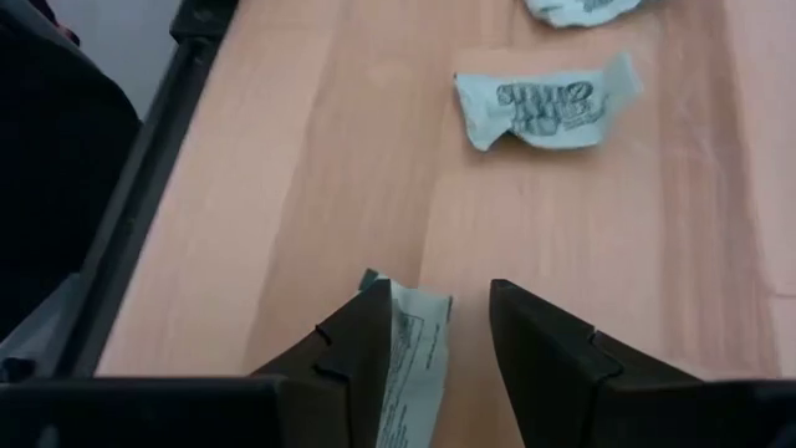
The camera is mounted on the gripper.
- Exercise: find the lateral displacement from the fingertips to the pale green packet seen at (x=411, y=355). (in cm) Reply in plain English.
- For the pale green packet seen at (x=411, y=355): 0.7 cm to the left.
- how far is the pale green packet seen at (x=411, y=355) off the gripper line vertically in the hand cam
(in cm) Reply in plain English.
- Jog 1.5 cm down.
